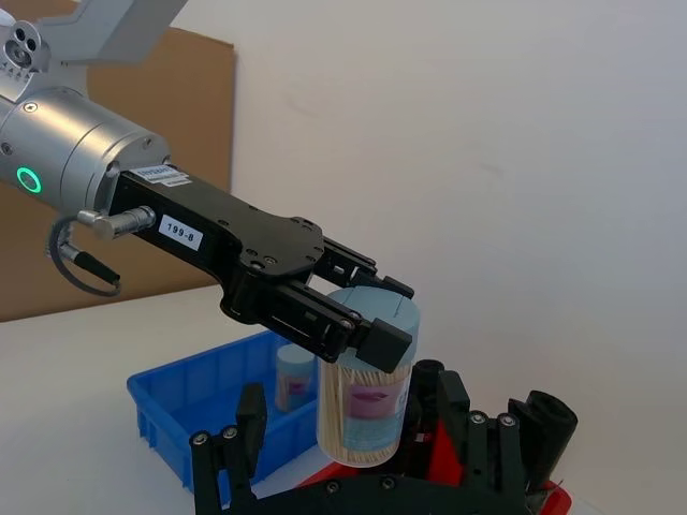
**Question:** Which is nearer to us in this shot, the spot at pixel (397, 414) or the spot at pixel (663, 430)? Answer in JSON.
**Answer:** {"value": "spot at pixel (397, 414)"}

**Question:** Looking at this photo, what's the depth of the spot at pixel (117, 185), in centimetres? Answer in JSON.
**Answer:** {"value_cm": 19.2}

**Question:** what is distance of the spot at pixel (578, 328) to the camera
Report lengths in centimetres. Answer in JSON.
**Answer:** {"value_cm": 47.4}

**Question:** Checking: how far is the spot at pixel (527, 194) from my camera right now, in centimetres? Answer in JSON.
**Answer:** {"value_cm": 49.4}

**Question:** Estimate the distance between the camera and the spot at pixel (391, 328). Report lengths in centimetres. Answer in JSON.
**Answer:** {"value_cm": 18.2}

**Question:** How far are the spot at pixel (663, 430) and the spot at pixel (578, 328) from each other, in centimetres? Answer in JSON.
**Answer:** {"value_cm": 12.4}

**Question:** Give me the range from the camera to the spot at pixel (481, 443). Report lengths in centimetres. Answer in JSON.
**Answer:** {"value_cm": 13.4}

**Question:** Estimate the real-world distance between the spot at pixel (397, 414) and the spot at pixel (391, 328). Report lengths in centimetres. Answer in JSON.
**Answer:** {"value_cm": 5.8}

